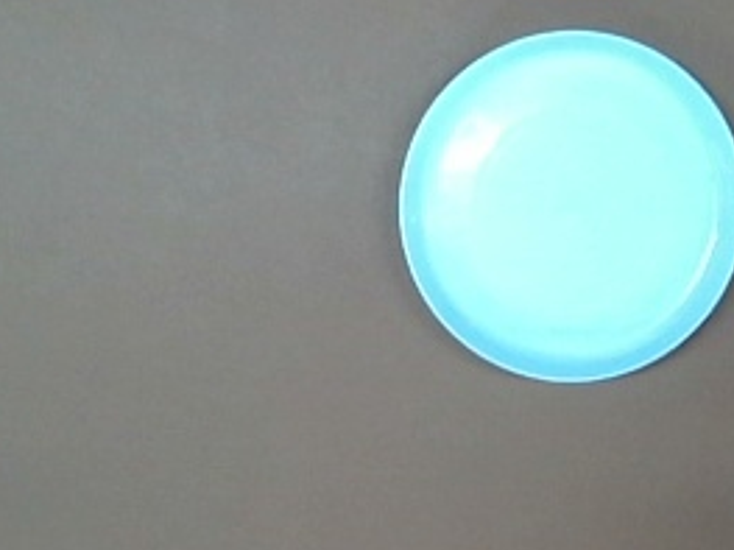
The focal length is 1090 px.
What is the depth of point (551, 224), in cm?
59.2
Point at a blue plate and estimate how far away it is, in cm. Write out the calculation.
Location: (573, 177)
Edges: (572, 32), (572, 381)
Size in pixels = 381 - 32 = 349 px
Real size ≈ 18.6 cm
Depth = focal length × real size / size in pixels = 1090 × 18.6 / 349 = 58.1 cm
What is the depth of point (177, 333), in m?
0.622
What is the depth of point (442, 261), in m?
0.597
